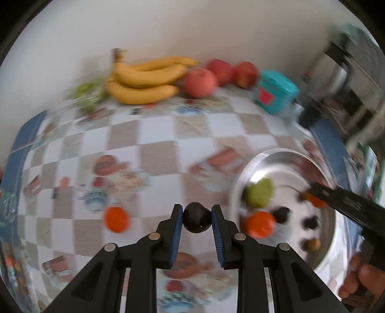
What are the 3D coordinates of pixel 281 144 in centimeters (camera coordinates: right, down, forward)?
(18.4, -5.3, 27.6)

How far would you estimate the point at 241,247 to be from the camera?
0.222ft

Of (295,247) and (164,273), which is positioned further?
(295,247)

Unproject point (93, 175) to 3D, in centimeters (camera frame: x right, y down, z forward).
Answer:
(-18.1, 1.2, 21.9)

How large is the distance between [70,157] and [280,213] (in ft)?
1.322

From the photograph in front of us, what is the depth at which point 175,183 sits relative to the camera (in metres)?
0.225

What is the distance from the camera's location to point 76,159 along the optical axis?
0.749 ft

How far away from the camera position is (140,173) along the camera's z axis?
22.8 cm

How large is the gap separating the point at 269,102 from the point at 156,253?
36.3 centimetres

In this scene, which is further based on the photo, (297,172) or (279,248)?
(297,172)

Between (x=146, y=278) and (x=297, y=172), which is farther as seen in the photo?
(x=297, y=172)

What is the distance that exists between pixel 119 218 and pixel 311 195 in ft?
0.889

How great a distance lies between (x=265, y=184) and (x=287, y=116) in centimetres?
25.5

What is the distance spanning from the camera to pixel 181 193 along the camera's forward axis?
0.220 metres

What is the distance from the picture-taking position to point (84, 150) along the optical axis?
23.7 centimetres

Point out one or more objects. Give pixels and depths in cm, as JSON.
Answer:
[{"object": "small dark round fruit", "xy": [197, 220], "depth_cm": 11.6}, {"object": "green fruit", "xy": [260, 196], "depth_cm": 19.2}, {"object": "bowl", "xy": [243, 173], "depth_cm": 20.4}]

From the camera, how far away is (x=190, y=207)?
0.398 feet

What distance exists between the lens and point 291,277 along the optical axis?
41 millimetres
